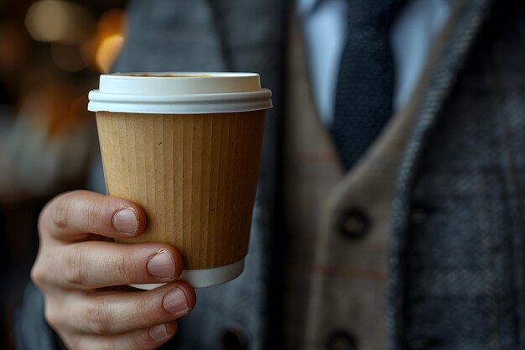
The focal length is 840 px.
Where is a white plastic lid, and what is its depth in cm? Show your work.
Location: (179, 92)
Opposite edges: (89, 94), (270, 92)
Span in pixels = √((270 - 89)² + (94 - 92)²) = 181 px
True span ≈ 8.9 cm
Distance = focal length × true span / span in pixels = 840 × 8.9 / 181 = 41.3 cm
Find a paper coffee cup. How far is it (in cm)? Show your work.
Location: (185, 161)
Opposite edges: (155, 74), (227, 280)
Span in pixels = √((227 - 155)² + (280 - 74)²) = 218 px
True span ≈ 11.1 cm
Distance = focal length × true span / span in pixels = 840 × 11.1 / 218 = 42.8 cm
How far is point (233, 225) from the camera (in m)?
0.454
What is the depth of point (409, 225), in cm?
57.3
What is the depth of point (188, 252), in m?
0.439
